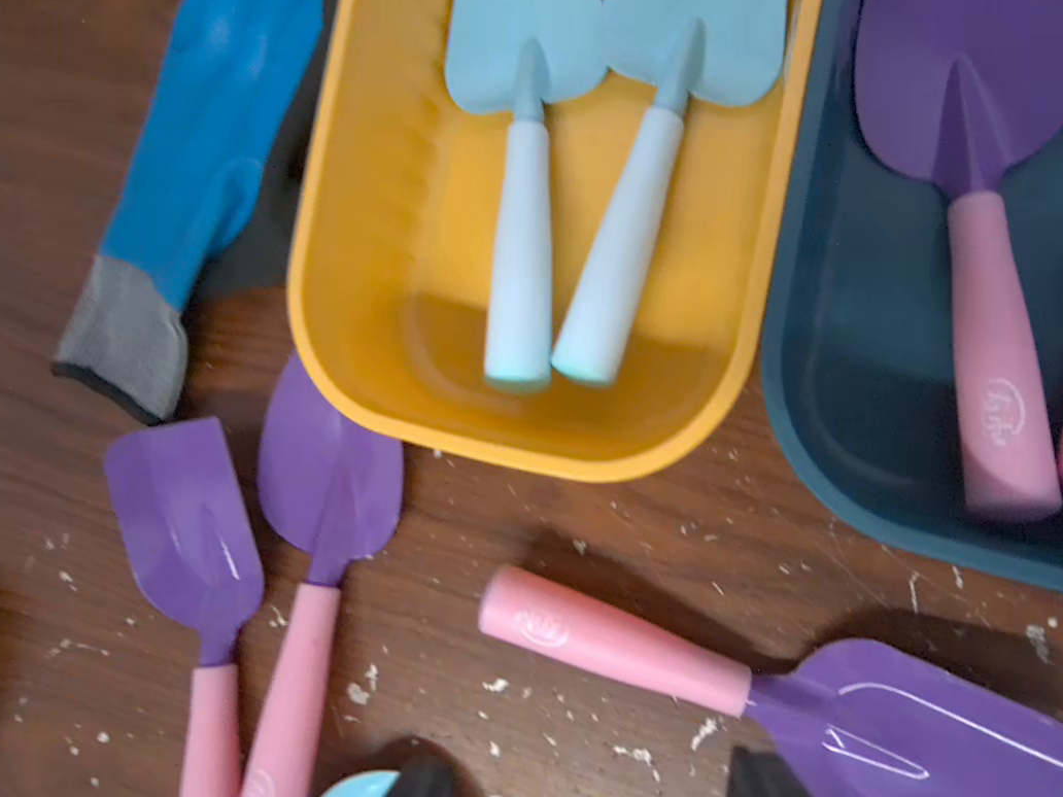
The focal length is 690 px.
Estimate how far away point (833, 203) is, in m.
0.26
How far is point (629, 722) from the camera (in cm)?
27.3
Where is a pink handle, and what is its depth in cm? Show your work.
Position in the image: (546, 618)
Endpoints: (484, 595), (749, 690)
Apparent span = sqrt((749 - 484)**2 + (690 - 595)**2) = 282 px
True span ~ 10.1 cm
Depth = focal length * true span / apparent span = 690 * 10.1 / 282 = 24.7 cm
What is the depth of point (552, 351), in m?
0.25
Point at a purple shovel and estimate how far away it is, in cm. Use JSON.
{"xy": [971, 43], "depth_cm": 24.0}
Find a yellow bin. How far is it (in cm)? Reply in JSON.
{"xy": [402, 188], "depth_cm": 29.2}
